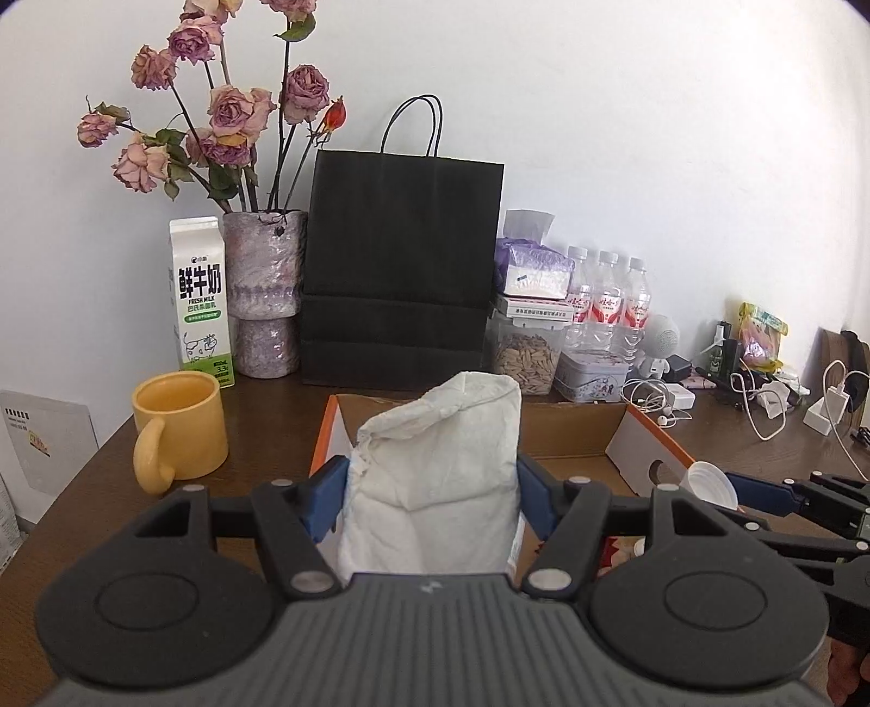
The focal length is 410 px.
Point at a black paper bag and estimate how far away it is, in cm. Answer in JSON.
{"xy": [397, 290], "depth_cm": 53.8}
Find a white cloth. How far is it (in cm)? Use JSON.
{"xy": [433, 494], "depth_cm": 12.7}
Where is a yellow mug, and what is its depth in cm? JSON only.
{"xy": [176, 433], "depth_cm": 30.8}
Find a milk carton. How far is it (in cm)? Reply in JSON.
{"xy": [197, 273], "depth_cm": 44.6}
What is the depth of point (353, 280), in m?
0.530
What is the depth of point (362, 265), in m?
0.525
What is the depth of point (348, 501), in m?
0.124
